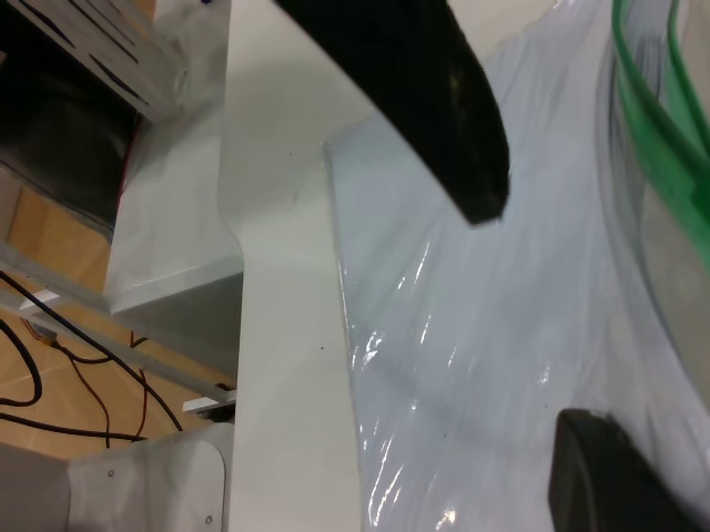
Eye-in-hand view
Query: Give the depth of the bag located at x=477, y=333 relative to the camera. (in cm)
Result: The depth is 29.0 cm.
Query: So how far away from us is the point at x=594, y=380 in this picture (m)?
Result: Roughly 0.254 m from the viewpoint.
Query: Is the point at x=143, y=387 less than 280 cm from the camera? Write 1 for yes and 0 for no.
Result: 1
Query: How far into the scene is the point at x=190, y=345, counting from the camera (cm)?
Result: It's about 115.6 cm away.
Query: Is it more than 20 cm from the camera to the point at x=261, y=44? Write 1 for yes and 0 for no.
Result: 1
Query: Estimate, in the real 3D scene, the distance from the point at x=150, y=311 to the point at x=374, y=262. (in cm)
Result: 76.0 cm or so.
